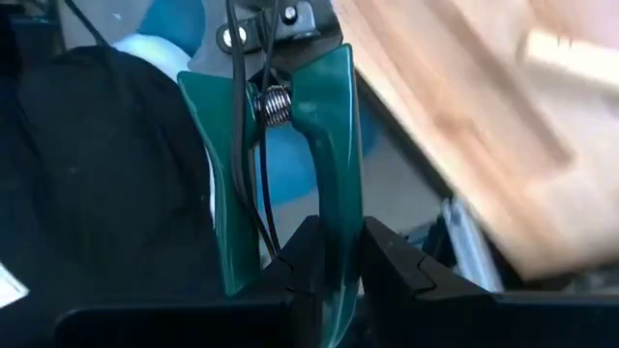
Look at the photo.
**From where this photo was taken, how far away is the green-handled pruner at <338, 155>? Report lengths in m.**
0.090

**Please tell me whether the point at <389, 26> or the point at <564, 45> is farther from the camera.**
point at <389, 26>

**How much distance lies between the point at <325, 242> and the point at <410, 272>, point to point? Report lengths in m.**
0.027

